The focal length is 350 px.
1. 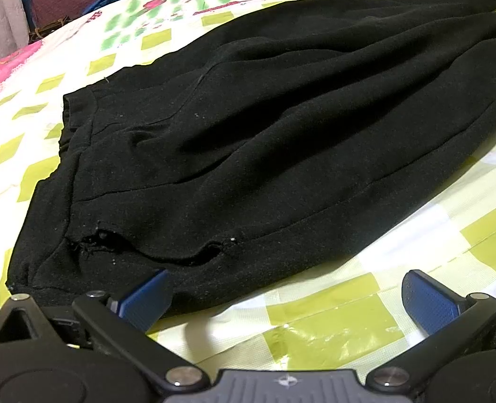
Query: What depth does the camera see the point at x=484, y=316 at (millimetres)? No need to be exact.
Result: 75
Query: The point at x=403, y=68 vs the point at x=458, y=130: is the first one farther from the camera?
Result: Yes.
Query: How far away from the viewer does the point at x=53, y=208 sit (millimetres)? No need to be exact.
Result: 239
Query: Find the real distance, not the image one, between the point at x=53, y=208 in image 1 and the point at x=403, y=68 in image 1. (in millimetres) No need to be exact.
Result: 307
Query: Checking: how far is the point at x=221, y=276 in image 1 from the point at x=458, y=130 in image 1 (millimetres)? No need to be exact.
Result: 189
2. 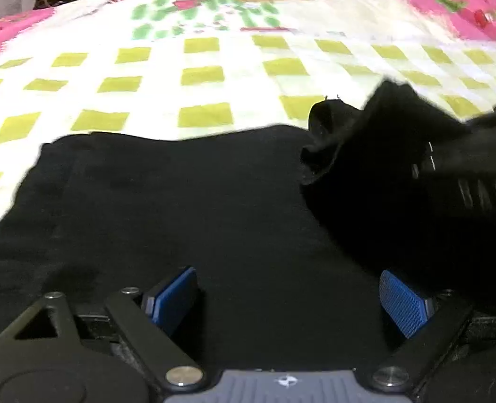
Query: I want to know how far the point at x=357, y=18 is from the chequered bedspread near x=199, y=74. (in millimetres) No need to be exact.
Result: 459
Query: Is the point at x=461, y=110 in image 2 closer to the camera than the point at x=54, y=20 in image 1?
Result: Yes.
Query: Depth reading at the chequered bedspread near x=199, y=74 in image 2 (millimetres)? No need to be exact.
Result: 435
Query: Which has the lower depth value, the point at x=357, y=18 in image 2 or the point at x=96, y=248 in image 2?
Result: point at x=96, y=248 in image 2
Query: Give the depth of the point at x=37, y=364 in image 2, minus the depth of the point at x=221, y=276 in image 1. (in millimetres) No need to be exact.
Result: -121
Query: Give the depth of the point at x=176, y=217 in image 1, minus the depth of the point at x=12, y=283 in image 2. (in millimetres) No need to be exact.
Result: 77
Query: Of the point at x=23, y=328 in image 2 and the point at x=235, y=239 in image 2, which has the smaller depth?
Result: point at x=23, y=328 in image 2
